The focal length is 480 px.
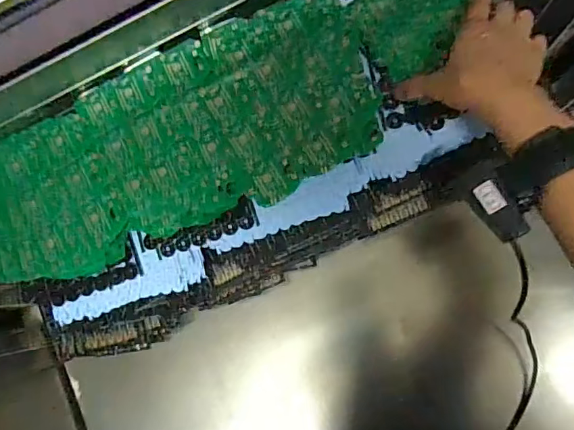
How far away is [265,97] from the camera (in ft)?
1.556

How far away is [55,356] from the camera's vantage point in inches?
24.76

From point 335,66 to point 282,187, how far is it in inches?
4.92

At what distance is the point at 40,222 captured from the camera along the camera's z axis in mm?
488

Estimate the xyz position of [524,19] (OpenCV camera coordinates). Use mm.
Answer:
(218, -179, 477)

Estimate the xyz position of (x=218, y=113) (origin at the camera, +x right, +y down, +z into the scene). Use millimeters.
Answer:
(-68, -98, 477)

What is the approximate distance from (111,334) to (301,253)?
0.854ft

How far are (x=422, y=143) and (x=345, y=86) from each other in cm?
11.4

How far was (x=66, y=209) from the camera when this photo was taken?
489 millimetres

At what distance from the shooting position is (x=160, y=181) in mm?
478

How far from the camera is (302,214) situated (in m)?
0.542

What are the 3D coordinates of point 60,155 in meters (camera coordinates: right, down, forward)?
(-0.236, -0.061, 0.494)

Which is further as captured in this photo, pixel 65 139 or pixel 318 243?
pixel 318 243

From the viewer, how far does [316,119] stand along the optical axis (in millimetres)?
464

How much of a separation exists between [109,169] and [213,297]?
201mm

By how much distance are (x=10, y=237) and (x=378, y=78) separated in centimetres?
42.5

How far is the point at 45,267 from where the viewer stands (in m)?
0.484

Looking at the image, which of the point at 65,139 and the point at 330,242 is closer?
the point at 65,139

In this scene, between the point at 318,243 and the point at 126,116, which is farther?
the point at 318,243

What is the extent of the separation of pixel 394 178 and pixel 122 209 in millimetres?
295

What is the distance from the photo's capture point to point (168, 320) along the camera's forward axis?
0.586m
